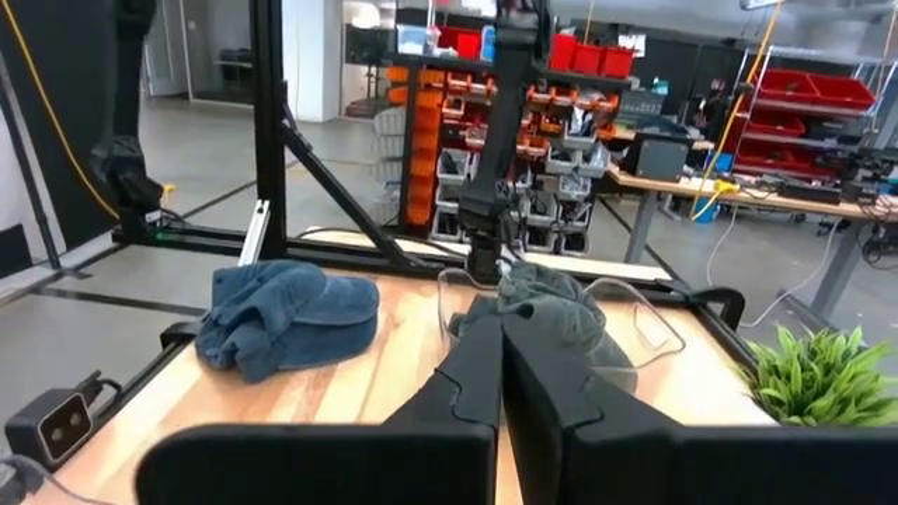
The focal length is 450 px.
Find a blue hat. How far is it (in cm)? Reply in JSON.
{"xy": [291, 320], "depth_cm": 51.5}
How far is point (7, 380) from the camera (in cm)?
147.3
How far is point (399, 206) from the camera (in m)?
2.77
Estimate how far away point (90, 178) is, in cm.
221.0
